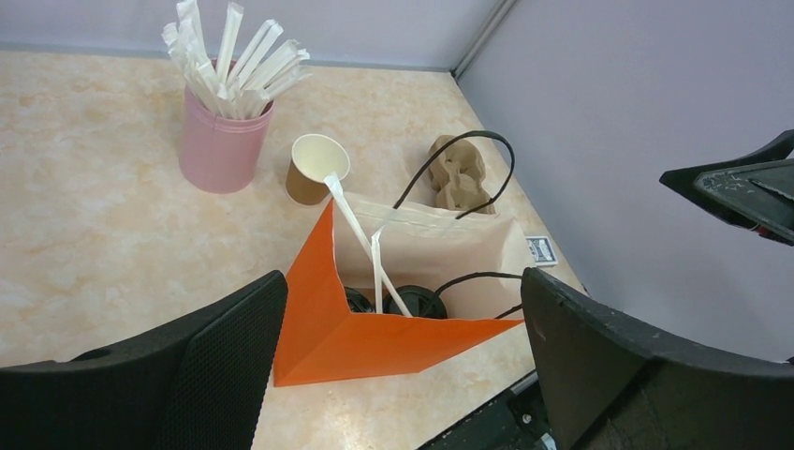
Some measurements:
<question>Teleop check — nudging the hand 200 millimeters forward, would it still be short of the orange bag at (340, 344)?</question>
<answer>nope</answer>
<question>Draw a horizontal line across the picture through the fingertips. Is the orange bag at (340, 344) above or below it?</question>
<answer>below</answer>
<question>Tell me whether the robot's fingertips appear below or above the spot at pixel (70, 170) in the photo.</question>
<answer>below</answer>
